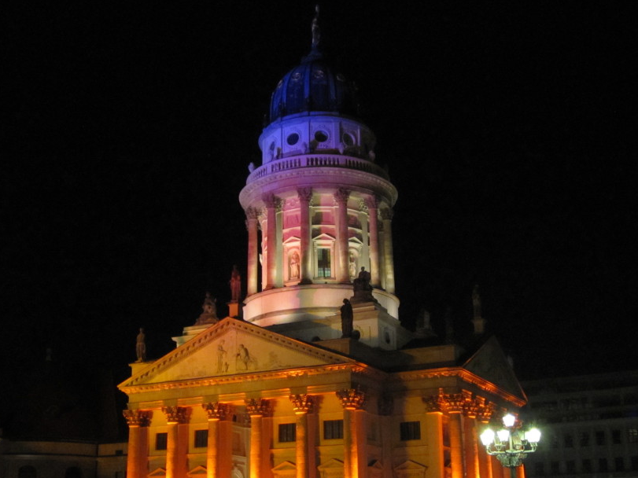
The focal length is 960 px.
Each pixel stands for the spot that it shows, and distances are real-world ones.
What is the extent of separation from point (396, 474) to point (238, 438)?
424 inches

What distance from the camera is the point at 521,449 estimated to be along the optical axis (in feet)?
123

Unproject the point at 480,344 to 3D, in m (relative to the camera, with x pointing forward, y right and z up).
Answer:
(62.20, 10.50, -6.89)

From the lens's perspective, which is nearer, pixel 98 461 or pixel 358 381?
pixel 358 381

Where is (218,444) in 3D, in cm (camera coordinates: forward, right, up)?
(5726, -607, -1241)

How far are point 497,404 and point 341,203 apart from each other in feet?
58.2

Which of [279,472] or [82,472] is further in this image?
[82,472]

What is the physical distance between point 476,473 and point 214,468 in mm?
16386

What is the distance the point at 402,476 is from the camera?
57595 millimetres

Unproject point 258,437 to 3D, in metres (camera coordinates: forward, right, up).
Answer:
(56.47, -3.60, -11.81)

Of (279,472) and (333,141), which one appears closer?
(279,472)

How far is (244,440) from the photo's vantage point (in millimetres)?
62076

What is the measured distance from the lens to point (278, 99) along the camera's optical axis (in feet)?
242

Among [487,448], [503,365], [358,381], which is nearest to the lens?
[487,448]

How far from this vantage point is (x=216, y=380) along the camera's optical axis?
58.1 m

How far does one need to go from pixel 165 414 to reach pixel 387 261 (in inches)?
792

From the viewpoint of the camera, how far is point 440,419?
57.5 meters

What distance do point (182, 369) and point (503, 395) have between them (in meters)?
23.0

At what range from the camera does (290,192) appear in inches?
2702

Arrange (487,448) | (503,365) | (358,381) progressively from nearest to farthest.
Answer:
1. (487,448)
2. (358,381)
3. (503,365)

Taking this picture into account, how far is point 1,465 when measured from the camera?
67686mm

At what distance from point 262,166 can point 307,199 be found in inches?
203

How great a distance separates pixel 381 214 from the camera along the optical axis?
72.0m
